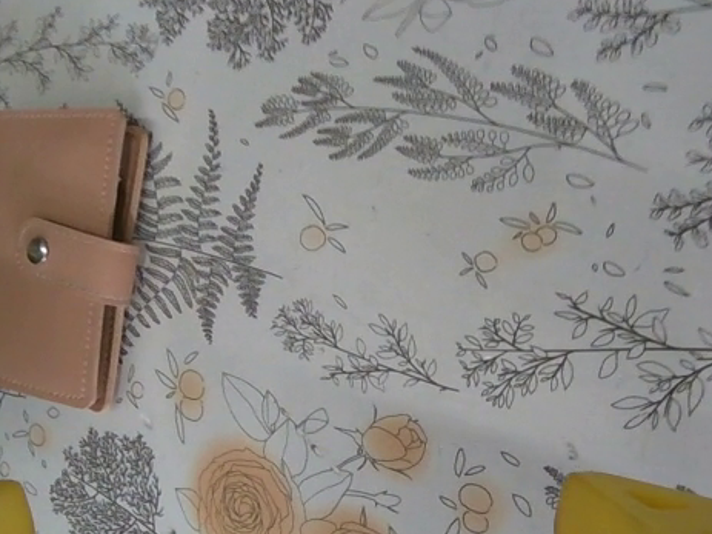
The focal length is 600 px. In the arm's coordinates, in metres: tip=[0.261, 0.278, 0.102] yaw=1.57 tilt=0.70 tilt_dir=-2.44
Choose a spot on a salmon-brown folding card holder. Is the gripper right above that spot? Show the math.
Salmon-brown folding card holder: at (53, 277)
Spot straight below the gripper: (435, 423)
Error right in the picture ~ -0.125 m
Error up in the picture ~ 0.045 m
Picture right, in the arm's axes = (cos(yaw), sin(yaw)) = (cos(1.57), sin(1.57)) = (0.001, 1.000)
Picture up, in the arm's axes = (-sin(yaw), cos(yaw)) = (-1.000, 0.001)
Move = error right * picture right + error up * picture up = -0.125 * (0.001, 1.000) + 0.045 * (-1.000, 0.001) = (-0.045, -0.125) m
Target = tip + move = (0.261, 0.278) + (-0.045, -0.125) = (0.216, 0.153) m
Distance to move = sqrt((-0.045)**2 + (-0.125)**2) = 0.133 m
Lined up (within 0.02 m)? 0.133 >= 0.02, so no
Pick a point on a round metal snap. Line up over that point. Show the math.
Round metal snap: at (39, 248)
Spot straight below the gripper: (435, 423)
Error right in the picture ~ -0.131 m
Error up in the picture ~ 0.056 m
Picture right, in the arm's axes = (cos(yaw), sin(yaw)) = (cos(1.57), sin(1.57)) = (0.001, 1.000)
Picture up, in the arm's axes = (-sin(yaw), cos(yaw)) = (-1.000, 0.001)
Move = error right * picture right + error up * picture up = -0.131 * (0.001, 1.000) + 0.056 * (-1.000, 0.001) = (-0.056, -0.131) m
Target = tip + move = (0.261, 0.278) + (-0.056, -0.131) = (0.205, 0.147) m
Distance to move = sqrt((-0.056)**2 + (-0.131)**2) = 0.142 m
Lined up to begin with (within 0.02 m)? 0.142 >= 0.02, so no
